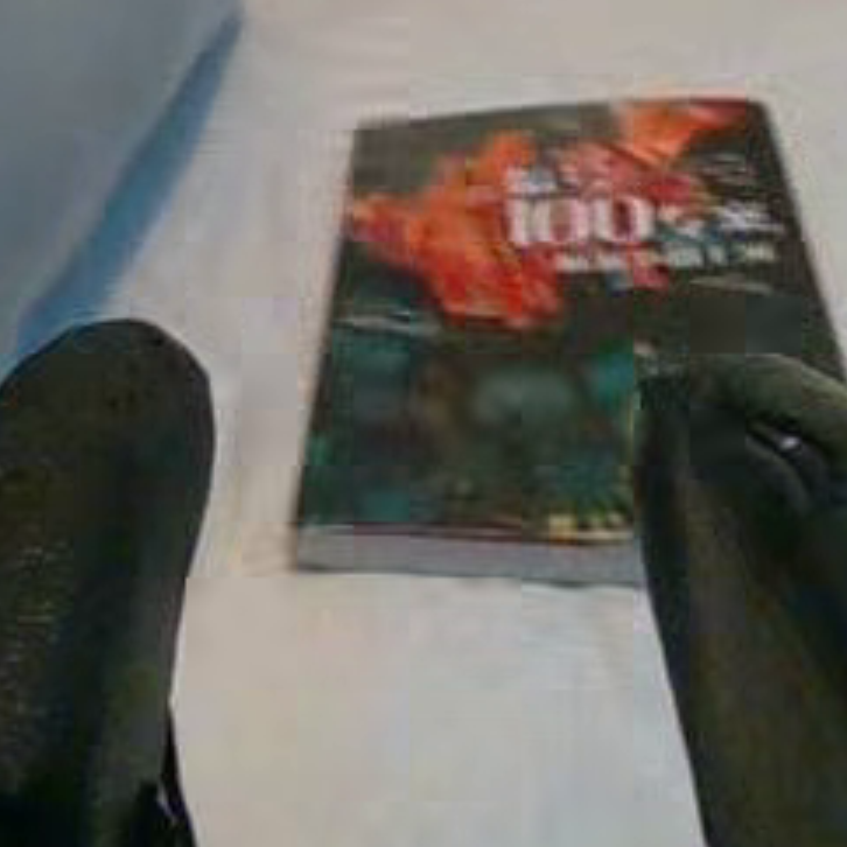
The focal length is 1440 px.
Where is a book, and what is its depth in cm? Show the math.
Location: (544, 253)
Edge pixels: (327, 339), (834, 339)
Span in the image = 834 - 327 = 507 px
True span ≈ 14.6 cm
Depth = focal length × true span / span in the image = 1440 × 14.6 / 507 = 41.5 cm
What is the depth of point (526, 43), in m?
0.594
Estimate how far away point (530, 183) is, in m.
0.482
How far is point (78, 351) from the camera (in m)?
0.099
